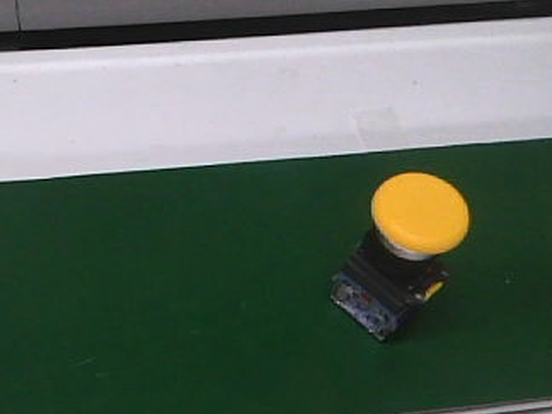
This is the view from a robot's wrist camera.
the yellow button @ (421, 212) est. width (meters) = 0.037
